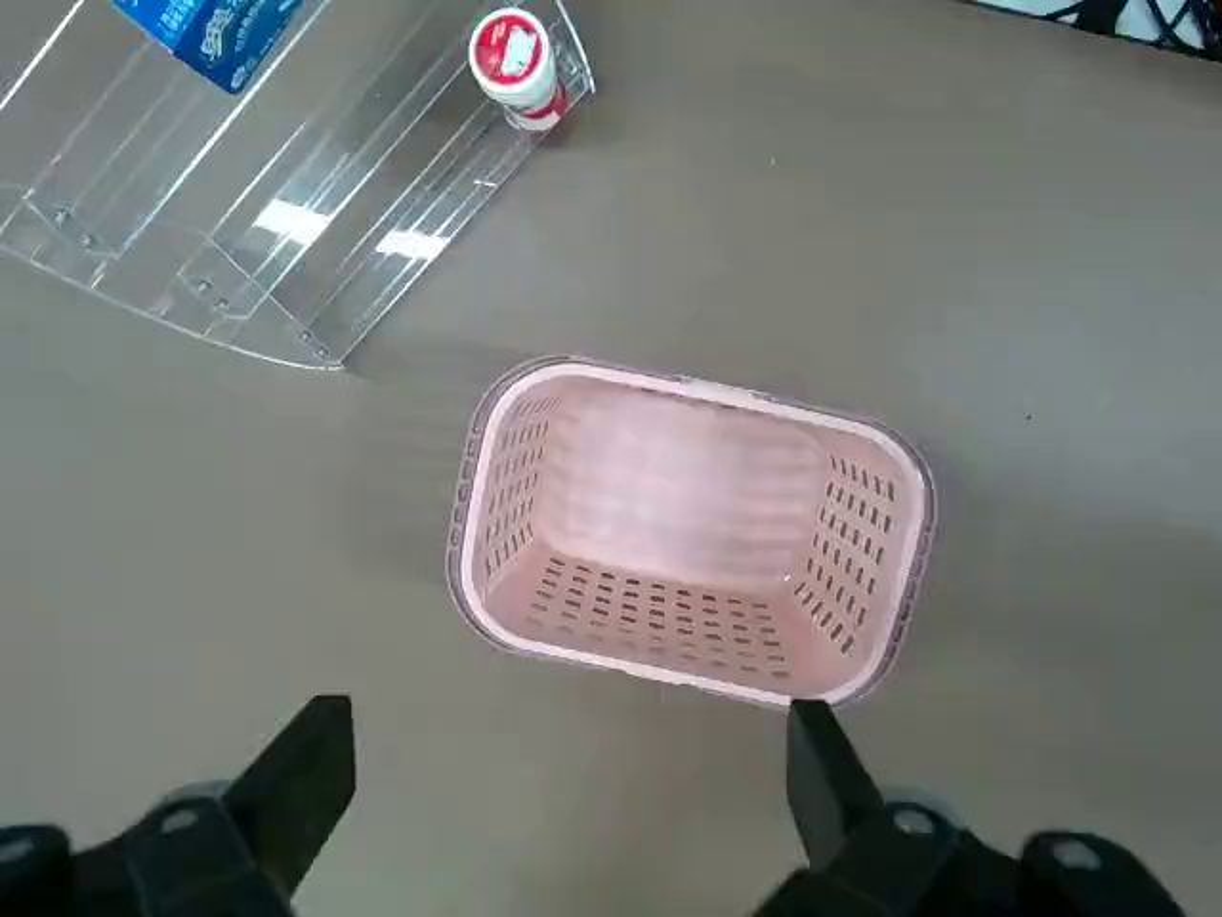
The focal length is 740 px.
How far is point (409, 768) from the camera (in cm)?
69.9
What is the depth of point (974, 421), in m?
0.63
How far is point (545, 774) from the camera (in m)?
0.69
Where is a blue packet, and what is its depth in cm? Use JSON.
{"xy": [222, 39], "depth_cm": 38.1}
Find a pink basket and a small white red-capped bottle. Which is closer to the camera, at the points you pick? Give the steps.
Pink basket: pixel (711, 535), depth ≈ 64.7 cm
Small white red-capped bottle: pixel (510, 56), depth ≈ 48.2 cm
Compare the depths: 48.2 < 64.7
Answer: small white red-capped bottle
